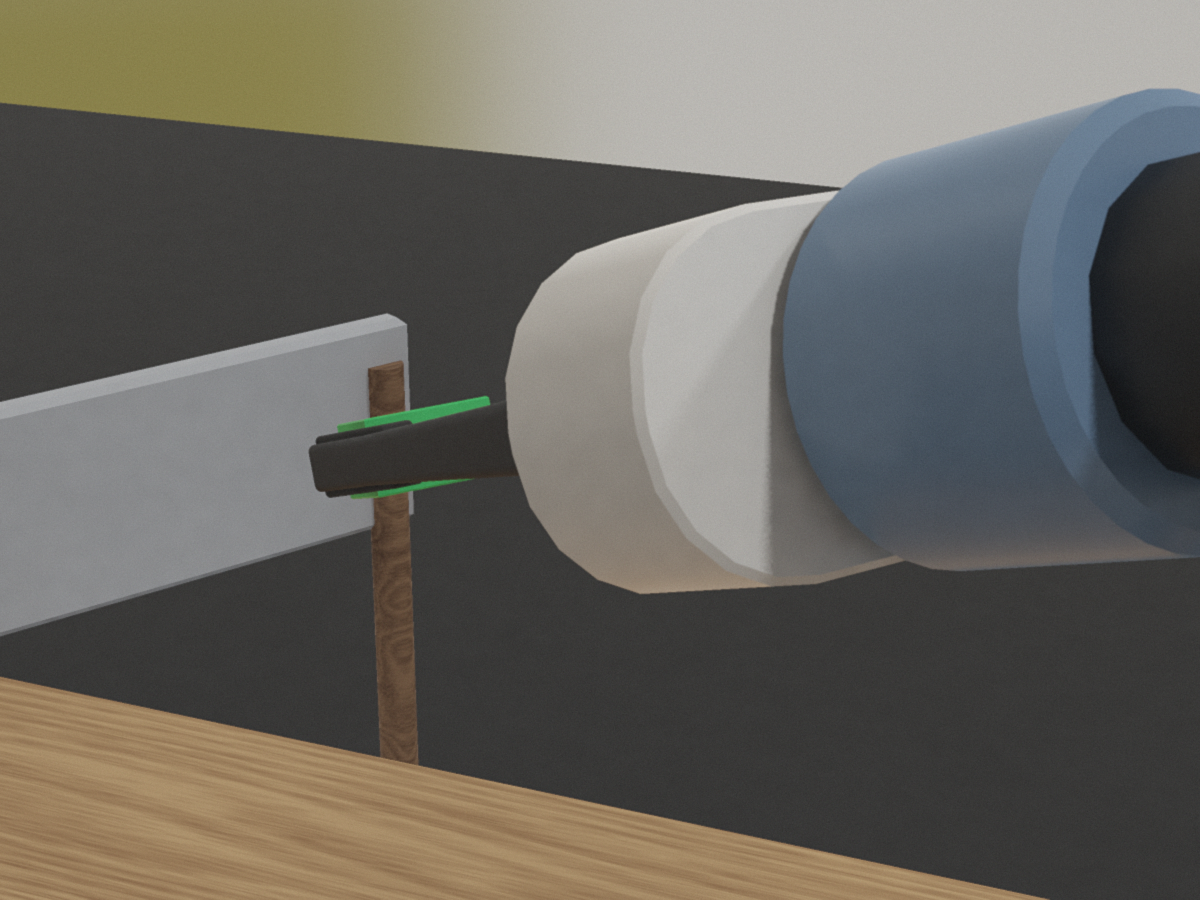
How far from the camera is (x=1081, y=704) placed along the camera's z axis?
3030 millimetres

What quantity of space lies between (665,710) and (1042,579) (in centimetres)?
66.7

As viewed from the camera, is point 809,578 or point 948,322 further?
point 809,578

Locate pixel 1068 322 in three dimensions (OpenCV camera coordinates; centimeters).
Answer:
(6.0, -1.6, 31.1)

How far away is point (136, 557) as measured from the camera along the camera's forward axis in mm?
1622

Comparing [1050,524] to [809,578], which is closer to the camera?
[1050,524]

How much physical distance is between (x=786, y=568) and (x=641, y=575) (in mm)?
24

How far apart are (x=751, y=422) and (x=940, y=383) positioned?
0.116 feet

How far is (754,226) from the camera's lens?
353mm

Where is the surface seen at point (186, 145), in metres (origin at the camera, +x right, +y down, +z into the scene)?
(-0.996, -0.734, 5.876)

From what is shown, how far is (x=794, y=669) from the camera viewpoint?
3130 mm

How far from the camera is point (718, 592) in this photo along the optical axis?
3.36 metres

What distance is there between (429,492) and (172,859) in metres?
2.81

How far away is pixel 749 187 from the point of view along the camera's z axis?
545.9 cm

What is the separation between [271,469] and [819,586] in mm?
1795

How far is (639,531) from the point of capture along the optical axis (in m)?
0.35

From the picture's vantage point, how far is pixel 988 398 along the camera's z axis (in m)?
0.32

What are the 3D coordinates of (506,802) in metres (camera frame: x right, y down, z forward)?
(-0.037, 0.138, 0.954)

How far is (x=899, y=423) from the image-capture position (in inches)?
13.09

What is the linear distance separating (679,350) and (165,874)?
0.61 metres
